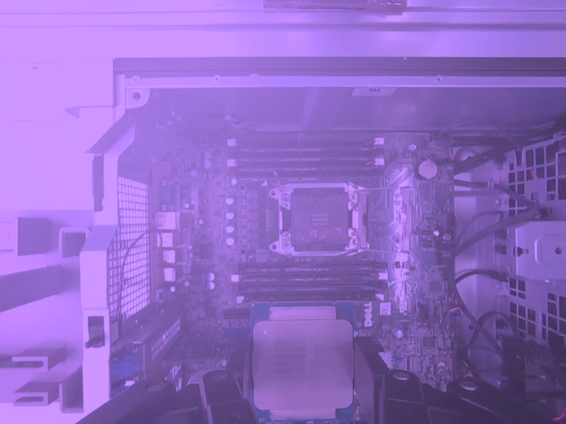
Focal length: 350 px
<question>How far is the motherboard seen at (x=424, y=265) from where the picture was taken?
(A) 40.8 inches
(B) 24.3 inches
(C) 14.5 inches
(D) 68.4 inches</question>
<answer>(C)</answer>
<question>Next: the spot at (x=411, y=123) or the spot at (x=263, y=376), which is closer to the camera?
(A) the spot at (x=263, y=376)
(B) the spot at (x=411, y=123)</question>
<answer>(A)</answer>
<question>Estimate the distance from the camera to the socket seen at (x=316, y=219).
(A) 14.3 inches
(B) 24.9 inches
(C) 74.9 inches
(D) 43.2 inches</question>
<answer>(A)</answer>
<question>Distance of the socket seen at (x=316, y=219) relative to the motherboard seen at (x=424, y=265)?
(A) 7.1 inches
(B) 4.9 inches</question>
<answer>(B)</answer>
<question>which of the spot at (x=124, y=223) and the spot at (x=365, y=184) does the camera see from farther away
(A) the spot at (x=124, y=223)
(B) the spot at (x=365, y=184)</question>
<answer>(B)</answer>
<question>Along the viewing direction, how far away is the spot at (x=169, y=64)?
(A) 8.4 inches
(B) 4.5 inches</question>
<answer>(A)</answer>
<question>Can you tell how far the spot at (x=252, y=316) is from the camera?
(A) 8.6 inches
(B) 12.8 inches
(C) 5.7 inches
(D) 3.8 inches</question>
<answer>(C)</answer>
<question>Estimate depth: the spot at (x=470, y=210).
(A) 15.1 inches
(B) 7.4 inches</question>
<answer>(A)</answer>
